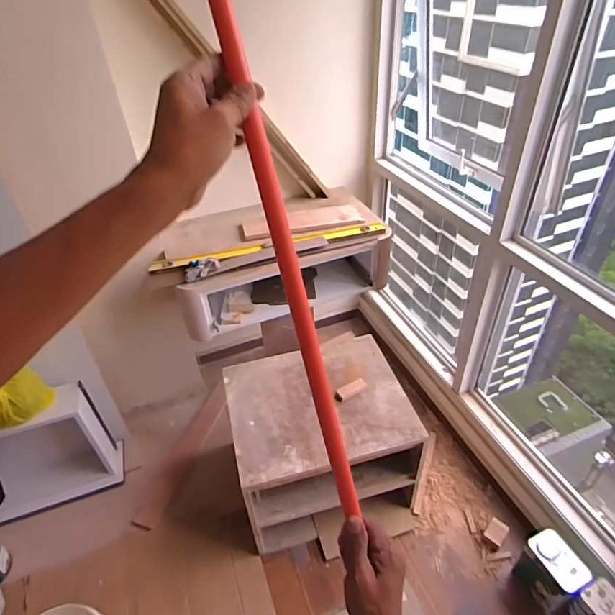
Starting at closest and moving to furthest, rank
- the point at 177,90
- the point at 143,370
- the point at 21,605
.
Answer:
the point at 177,90 < the point at 21,605 < the point at 143,370

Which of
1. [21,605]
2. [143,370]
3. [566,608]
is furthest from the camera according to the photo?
[143,370]

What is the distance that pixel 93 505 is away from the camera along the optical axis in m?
1.810

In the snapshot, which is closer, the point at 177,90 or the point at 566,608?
the point at 177,90

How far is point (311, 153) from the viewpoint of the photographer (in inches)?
81.97

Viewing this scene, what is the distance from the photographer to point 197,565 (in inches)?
64.26

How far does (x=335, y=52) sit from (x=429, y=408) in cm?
163.9

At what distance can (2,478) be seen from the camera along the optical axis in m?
1.711

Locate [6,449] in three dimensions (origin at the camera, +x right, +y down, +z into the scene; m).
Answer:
(-1.188, 0.559, 1.698)

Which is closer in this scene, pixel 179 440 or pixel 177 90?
pixel 177 90

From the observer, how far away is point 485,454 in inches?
70.11

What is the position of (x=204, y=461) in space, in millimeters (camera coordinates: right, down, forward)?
(-446, 665, 1878)

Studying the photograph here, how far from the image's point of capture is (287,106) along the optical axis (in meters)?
1.980

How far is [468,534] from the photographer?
1652mm

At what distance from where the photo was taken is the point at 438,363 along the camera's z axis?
6.538 feet

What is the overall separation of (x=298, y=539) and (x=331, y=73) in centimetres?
191.3

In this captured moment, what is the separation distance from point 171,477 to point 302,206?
1333 millimetres

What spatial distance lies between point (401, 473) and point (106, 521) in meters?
1.217

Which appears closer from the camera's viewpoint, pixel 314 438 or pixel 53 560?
pixel 314 438

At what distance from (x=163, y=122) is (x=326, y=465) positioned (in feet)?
4.137

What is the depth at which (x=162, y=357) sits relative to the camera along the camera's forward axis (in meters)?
2.139

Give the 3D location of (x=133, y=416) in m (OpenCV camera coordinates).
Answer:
(-0.859, 0.534, 2.127)

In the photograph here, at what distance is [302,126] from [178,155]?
6.089ft
